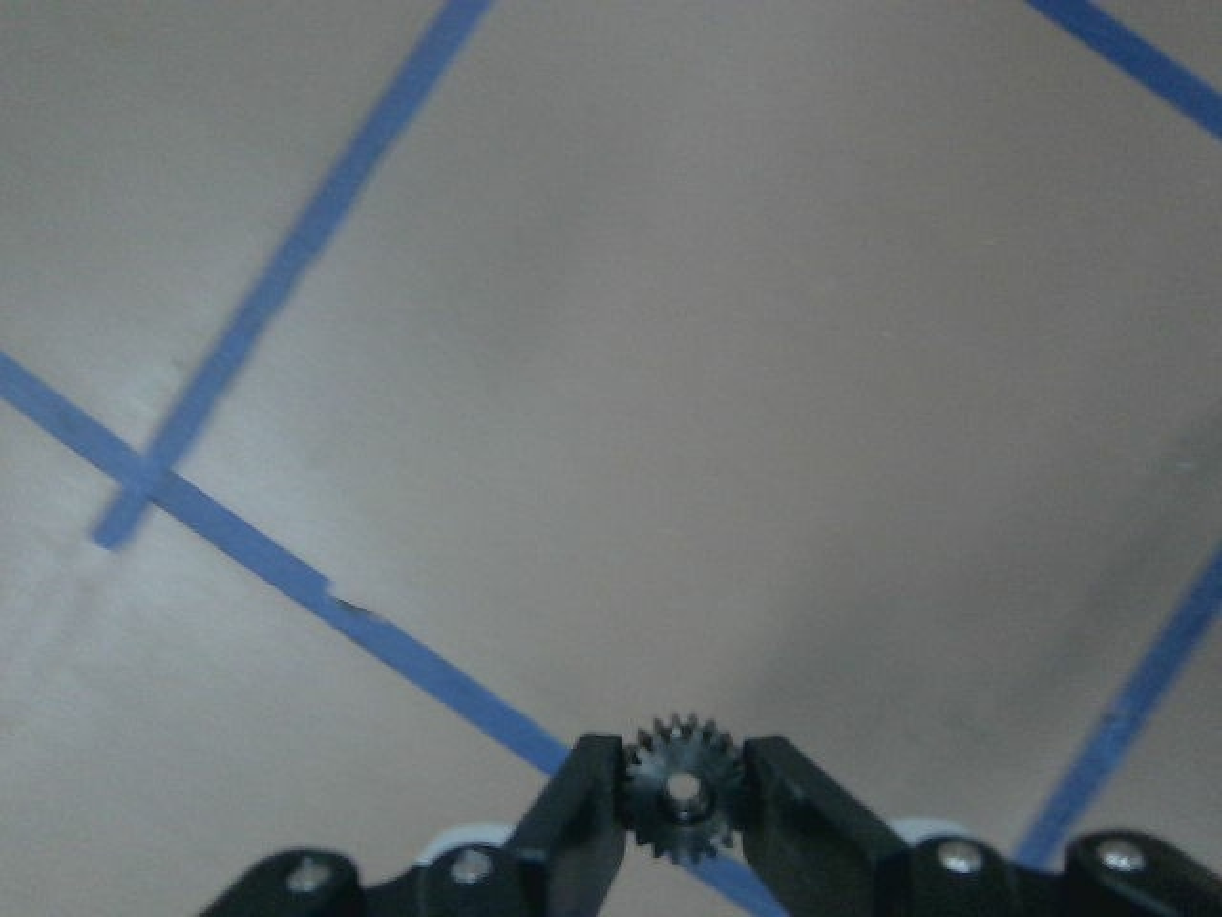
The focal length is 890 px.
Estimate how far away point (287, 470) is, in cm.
23.3
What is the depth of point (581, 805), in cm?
12.0
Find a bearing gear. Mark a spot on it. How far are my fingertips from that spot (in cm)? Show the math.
Where the fingertips would meet: at (680, 778), depth ~ 16.0 cm
Bearing gear: at (684, 765), depth ~ 13.8 cm
Ahead = object depth - fingertip depth = 13.8 - 16.0 = -2.2 cm
Right of the fingertips ~ -0.1 cm
Down from the fingertips ~ -1.0 cm
Total distance = sqrt(ahead**2 + right**2 + down**2) = sqrt((-2.2)**2 + (-0.1)**2 + (-1.0)**2) = 2.4 cm
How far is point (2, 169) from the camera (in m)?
0.233
